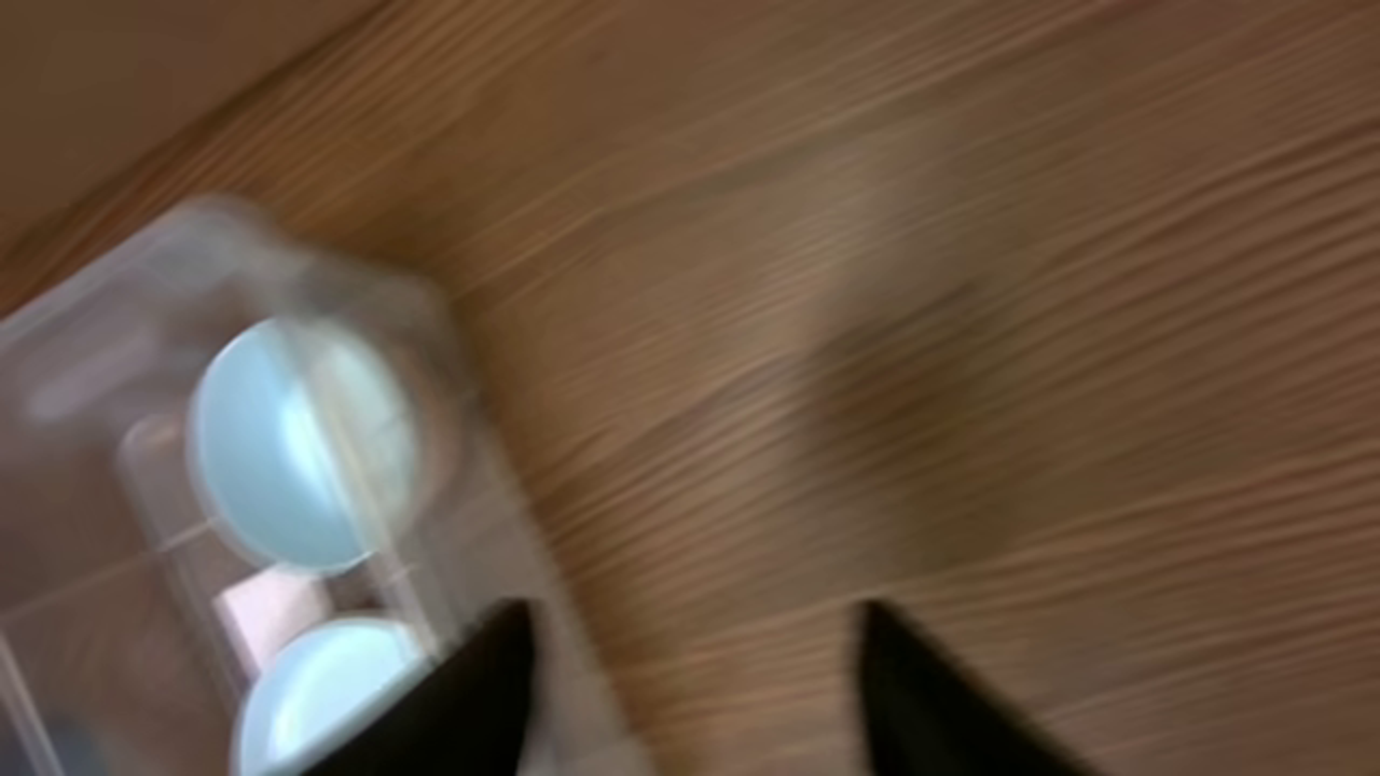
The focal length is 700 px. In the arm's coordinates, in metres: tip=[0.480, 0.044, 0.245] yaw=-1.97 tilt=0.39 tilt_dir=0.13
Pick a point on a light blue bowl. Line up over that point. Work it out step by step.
Light blue bowl: pixel (352, 664)
Going straight down, the gripper lands at: (792, 410)
Error right in the picture ≈ -0.239 m
Error up in the picture ≈ -0.151 m
Picture right, in the arm's axes = (cos(yaw), sin(yaw)) = (cos(-1.97), sin(-1.97)) = (-0.389, -0.921)
Picture up, in the arm's axes = (-sin(yaw), cos(yaw)) = (0.921, -0.389)
Move = error right × picture right + error up × picture up = -0.239 × (-0.389, -0.921) + (-0.151) × (0.921, -0.389) = (-0.046, 0.279) m
New position = tip + move = (0.480, 0.044) + (-0.046, 0.279) = (0.434, 0.323) m
Length of the move = √((-0.046)² + 0.279²) = 0.283 m
Lined up before the move (within 0.02 m)? 0.283 ≥ 0.02, so no
